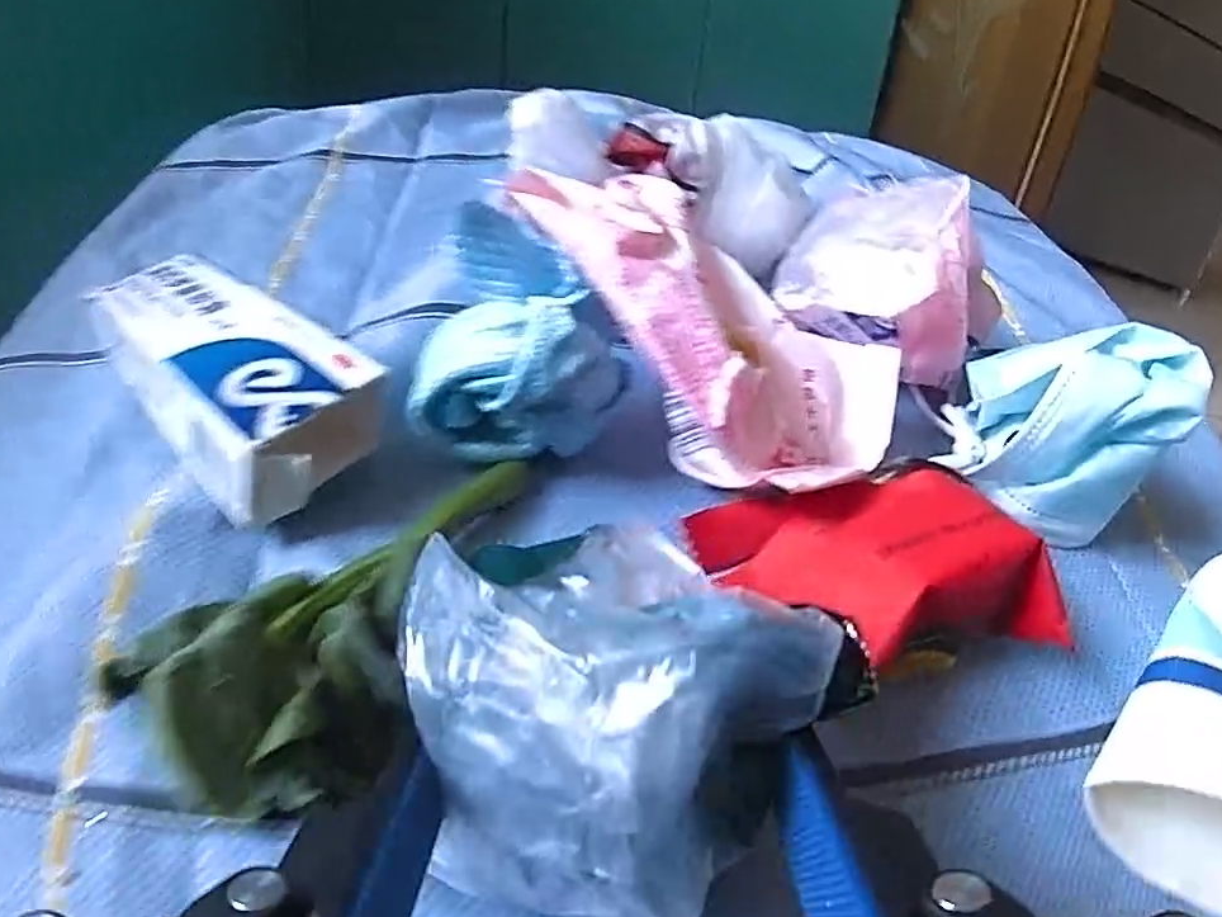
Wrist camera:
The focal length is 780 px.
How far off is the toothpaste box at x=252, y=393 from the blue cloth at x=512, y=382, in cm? The distance is about 6.6 centimeters.
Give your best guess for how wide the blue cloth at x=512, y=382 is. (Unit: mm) About 55 millimeters, judging by the image.
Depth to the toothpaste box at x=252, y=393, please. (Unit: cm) Depth: 17.8 centimeters.
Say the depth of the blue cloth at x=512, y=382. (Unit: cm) Estimated at 18.2 centimeters.
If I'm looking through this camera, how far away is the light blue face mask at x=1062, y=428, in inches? Close to 7.1 inches.
